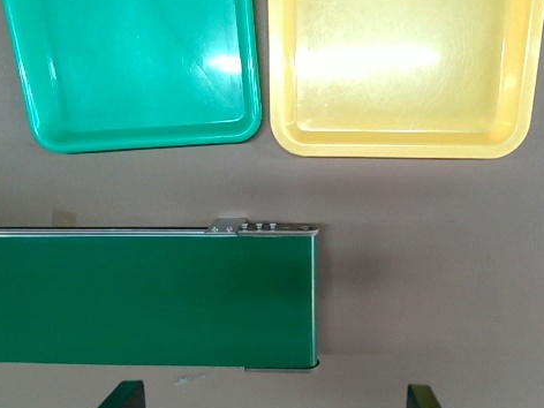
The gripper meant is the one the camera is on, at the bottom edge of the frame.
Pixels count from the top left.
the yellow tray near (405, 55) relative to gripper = 11.4 cm right / 20.9 cm up / 32.5 cm forward
